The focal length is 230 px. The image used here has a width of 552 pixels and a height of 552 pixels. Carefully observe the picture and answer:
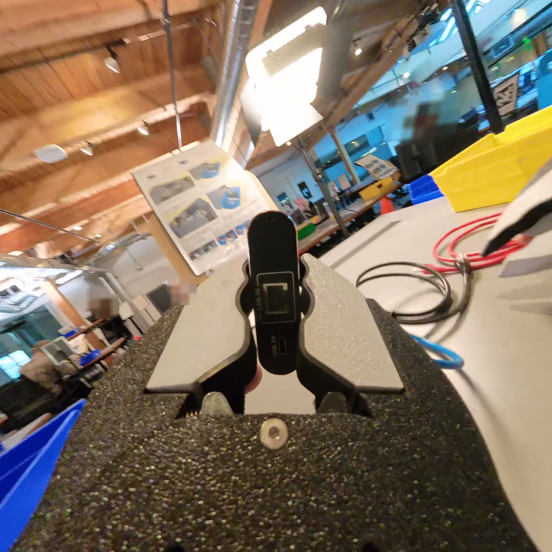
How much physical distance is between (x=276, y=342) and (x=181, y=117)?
5.168m

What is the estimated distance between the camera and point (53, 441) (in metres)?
0.253

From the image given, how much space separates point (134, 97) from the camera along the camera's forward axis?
115.62 inches

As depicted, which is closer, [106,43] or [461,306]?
[461,306]

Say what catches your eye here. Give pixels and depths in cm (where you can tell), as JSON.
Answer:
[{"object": "black cord", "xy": [418, 295]}, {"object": "yellow bin", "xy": [492, 176], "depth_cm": 41.2}, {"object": "white stand", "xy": [206, 203], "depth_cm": 66.1}, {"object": "blue bin", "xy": [424, 191]}, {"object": "black switch", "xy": [273, 286], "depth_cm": 10.7}]

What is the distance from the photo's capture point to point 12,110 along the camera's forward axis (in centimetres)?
247.7

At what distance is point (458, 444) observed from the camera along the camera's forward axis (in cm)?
5.1

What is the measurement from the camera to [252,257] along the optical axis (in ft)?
0.346

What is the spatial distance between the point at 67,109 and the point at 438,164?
13.064 feet

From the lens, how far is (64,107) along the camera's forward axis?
8.857 ft

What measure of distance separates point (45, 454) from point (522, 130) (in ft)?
3.091

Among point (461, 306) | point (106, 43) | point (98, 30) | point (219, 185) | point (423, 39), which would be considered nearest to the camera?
point (461, 306)

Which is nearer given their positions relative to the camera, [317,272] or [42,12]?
[317,272]

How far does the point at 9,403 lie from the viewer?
2.756m

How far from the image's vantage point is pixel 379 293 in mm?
376

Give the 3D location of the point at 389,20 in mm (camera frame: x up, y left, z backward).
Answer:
(4730, -2102, -4293)

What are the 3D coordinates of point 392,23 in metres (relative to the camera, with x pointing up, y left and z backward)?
(4.793, -2.215, -4.390)

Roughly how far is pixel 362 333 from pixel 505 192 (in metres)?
0.534
